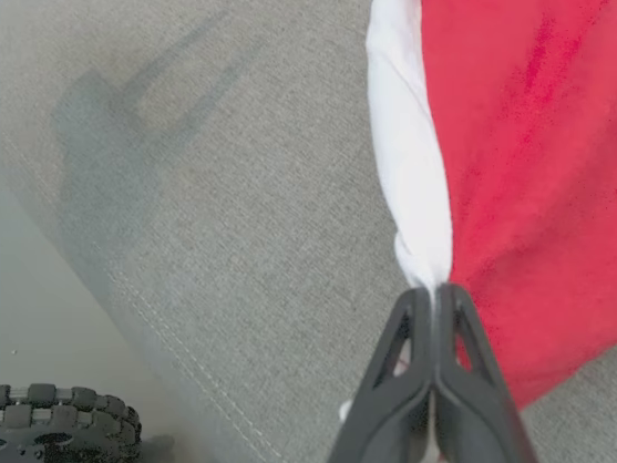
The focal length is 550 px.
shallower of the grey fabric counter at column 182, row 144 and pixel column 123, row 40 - the grey fabric counter at column 182, row 144
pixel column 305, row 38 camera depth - 34.8 cm
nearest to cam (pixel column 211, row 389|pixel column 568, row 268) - pixel column 568, row 268
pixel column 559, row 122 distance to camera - 17.6 cm
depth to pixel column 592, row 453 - 15.6 cm
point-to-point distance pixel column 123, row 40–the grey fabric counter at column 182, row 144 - 14.7 cm
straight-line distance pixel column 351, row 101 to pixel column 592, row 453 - 21.0 cm
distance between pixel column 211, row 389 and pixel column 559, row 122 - 17.5 cm
